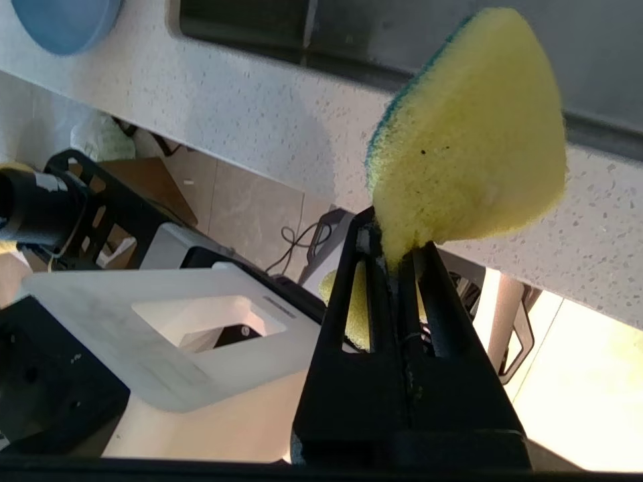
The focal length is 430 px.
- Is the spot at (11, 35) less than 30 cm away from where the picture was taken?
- No
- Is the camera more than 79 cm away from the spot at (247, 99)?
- No
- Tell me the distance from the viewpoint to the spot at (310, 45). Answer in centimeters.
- It's 60.0 cm away.
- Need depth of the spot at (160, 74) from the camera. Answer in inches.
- I'd say 17.8 in.
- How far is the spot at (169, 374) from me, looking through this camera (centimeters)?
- The spot at (169, 374) sits about 24.6 cm away.
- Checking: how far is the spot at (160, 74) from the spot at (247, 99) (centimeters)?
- Somewhere around 11.7 cm.
